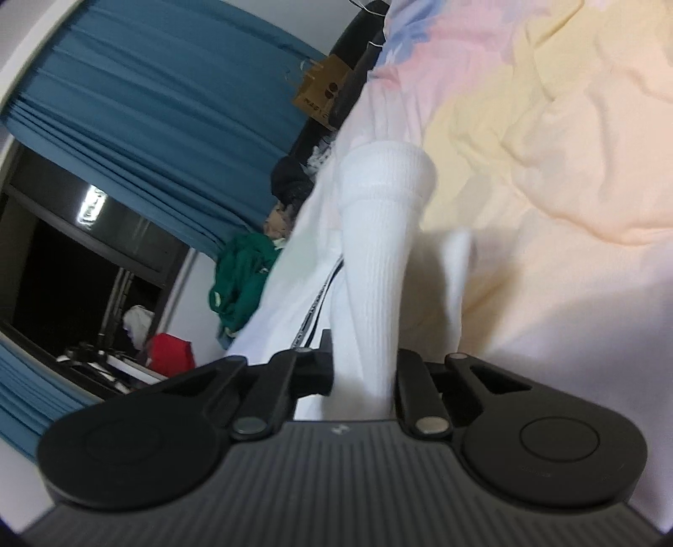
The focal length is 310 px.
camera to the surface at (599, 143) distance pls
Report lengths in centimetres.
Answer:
12.7 cm
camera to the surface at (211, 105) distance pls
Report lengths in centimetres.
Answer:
141.3 cm
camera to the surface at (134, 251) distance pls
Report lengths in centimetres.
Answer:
154.9 cm
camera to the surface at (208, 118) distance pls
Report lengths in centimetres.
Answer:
140.9 cm
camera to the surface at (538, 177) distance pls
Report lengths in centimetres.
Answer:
16.6 cm
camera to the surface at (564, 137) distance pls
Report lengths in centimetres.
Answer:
15.2 cm
